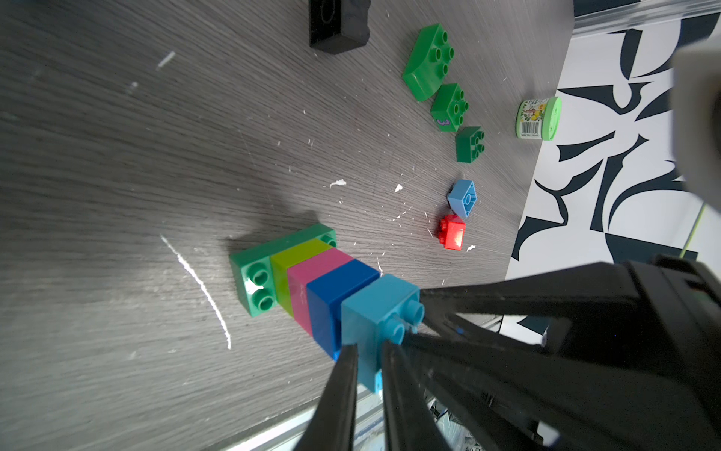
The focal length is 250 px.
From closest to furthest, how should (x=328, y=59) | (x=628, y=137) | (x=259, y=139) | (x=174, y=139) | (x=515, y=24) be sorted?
(x=174, y=139) → (x=259, y=139) → (x=328, y=59) → (x=515, y=24) → (x=628, y=137)

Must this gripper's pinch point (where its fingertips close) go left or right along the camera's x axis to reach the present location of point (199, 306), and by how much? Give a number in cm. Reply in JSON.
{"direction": "left", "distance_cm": 9.3}

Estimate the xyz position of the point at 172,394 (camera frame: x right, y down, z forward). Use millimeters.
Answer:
(-108, 92, 140)

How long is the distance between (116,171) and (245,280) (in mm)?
70

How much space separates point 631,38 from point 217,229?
93.5 cm

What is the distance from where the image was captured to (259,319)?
168mm

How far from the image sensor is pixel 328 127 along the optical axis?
175 millimetres

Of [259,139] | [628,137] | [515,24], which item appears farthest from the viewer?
[628,137]

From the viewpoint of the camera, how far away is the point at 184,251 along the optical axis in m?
0.13

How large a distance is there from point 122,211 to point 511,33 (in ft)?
1.54

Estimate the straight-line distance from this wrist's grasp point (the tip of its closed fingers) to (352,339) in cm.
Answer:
1.0

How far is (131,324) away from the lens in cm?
12.0

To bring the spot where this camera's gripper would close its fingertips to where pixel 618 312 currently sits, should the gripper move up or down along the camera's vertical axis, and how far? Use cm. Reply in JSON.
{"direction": "up", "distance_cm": 2.0}

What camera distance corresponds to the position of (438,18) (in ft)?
0.77

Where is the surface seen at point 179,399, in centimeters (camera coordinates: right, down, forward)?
(-10.6, 9.7, 14.3)

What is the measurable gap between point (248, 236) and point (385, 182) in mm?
126

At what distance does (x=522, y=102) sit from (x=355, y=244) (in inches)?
17.06

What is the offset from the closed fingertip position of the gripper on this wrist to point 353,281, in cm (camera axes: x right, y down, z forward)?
(-0.7, -2.2, 2.4)

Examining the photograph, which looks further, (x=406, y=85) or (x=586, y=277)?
(x=406, y=85)

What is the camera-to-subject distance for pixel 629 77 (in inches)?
23.20

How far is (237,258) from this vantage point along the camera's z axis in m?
0.14

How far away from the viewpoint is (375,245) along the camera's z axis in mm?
239

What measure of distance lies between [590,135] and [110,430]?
2.905 ft

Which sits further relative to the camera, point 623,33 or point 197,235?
point 623,33

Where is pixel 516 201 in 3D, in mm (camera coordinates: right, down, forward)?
(336, -33, 567)

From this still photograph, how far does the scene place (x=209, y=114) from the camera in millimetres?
124

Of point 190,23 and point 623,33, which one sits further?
point 623,33
